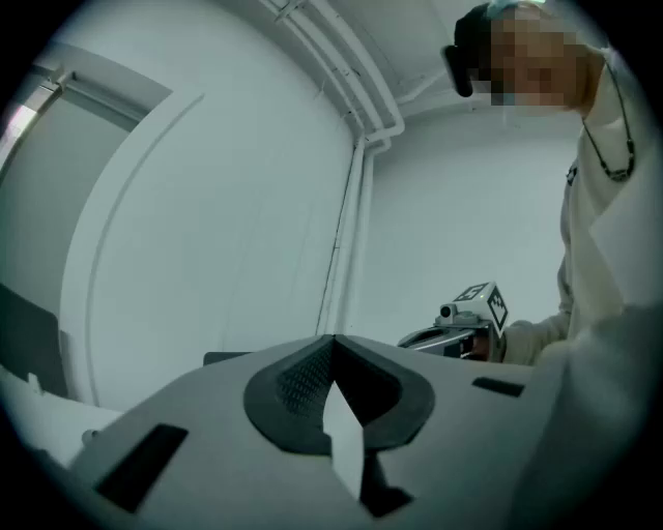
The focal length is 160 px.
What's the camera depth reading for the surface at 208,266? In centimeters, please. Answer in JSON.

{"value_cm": 46.3}

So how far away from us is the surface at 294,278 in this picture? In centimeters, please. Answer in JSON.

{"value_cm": 78.8}

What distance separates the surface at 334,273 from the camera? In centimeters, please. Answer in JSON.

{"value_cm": 96.8}

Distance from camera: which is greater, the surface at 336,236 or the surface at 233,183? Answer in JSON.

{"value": "surface at 336,236"}

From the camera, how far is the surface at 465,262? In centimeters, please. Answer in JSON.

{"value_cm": 82.5}

